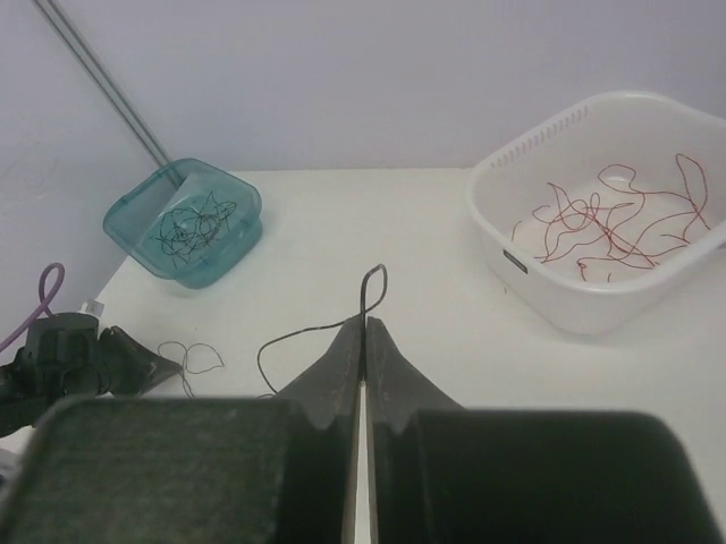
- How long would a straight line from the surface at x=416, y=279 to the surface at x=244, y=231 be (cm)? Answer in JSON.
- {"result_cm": 33.1}
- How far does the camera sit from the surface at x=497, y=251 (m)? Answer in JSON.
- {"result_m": 0.612}
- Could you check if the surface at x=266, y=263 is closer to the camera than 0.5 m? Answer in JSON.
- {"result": false}
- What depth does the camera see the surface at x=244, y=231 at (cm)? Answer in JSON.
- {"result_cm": 81.5}
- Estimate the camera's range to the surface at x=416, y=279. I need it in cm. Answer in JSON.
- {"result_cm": 72.7}
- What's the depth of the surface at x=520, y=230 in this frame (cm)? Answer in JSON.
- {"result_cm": 71.7}
